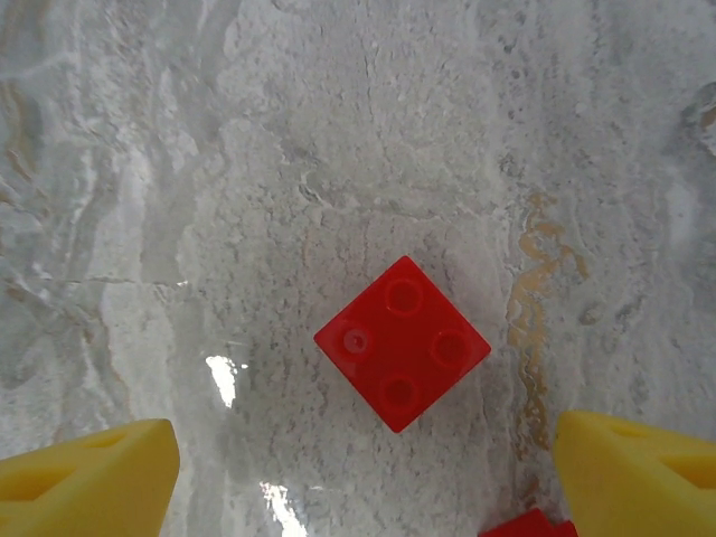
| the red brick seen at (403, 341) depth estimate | 104 mm |
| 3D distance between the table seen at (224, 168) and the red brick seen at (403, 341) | 77 mm |
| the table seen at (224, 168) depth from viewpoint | 134 mm |
